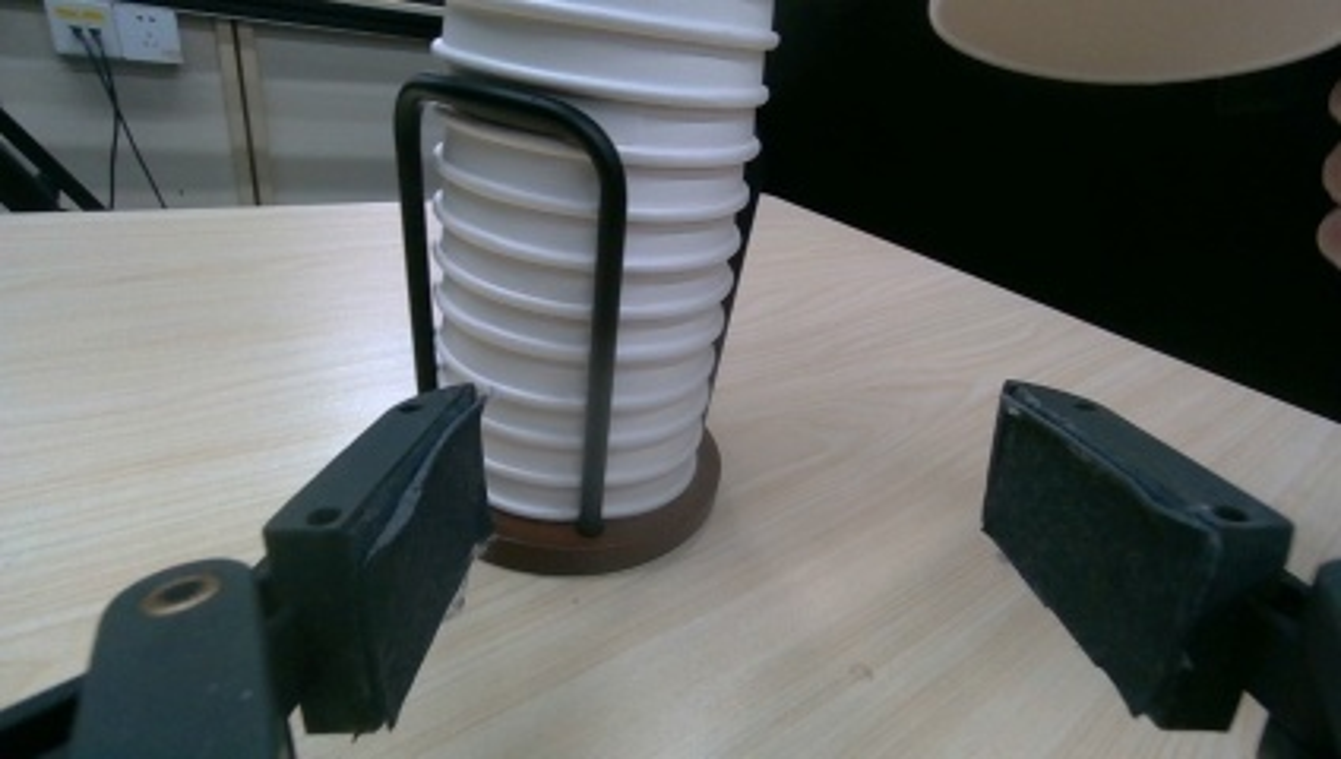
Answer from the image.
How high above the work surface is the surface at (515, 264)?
Its height is 89 millimeters.

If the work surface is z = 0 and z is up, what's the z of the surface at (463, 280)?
It's 80 millimeters up.

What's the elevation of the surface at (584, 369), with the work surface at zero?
It's 64 millimeters up.

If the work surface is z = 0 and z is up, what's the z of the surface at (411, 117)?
Its height is 116 millimeters.

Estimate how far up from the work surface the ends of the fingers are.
I'd estimate 91 millimeters.

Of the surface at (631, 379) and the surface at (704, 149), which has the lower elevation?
The surface at (631, 379) is lower.

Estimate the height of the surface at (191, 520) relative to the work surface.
Its height is 0 millimeters.

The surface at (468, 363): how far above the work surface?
Its height is 56 millimeters.

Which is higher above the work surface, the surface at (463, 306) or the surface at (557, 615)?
The surface at (463, 306) is higher.

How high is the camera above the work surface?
The camera is at 149 millimeters.

